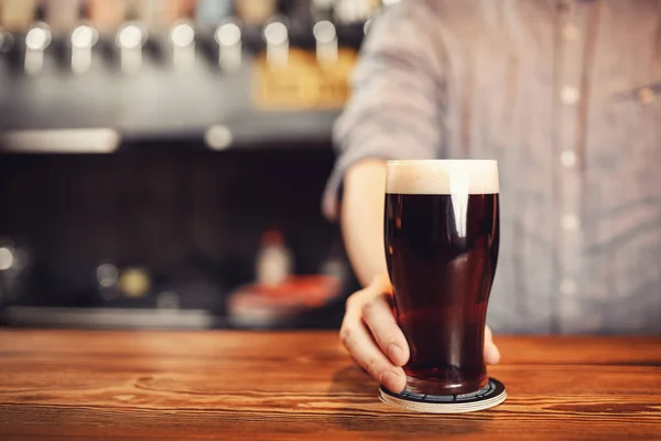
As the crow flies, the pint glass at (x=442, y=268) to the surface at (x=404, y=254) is 32 millimeters.
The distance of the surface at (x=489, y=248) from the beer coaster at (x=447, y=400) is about 118 millimeters.
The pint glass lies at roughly 805 millimeters from the camera.
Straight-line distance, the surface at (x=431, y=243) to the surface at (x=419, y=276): 27 millimeters.
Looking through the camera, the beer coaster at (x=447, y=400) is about 788 millimeters away.
